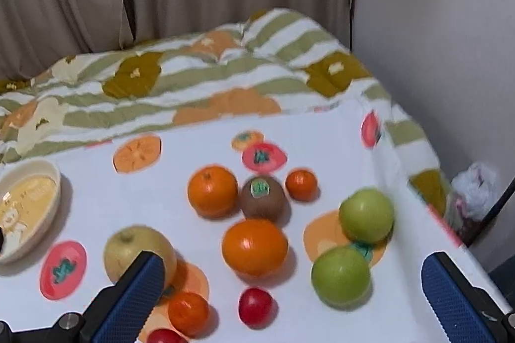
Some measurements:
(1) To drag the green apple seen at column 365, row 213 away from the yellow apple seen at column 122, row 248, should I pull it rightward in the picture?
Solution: Yes
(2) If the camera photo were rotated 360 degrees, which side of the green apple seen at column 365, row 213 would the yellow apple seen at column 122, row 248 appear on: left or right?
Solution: Left
